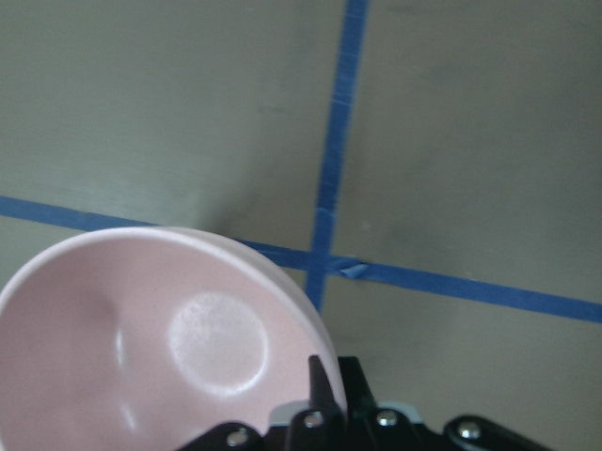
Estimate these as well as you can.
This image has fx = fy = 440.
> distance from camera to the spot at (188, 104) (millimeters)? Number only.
200
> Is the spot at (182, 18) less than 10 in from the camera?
yes
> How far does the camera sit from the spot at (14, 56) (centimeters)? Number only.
20.1
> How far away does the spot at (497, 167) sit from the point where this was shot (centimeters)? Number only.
19.7
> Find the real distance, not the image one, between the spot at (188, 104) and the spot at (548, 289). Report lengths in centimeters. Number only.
19.0
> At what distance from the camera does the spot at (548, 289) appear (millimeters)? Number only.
207
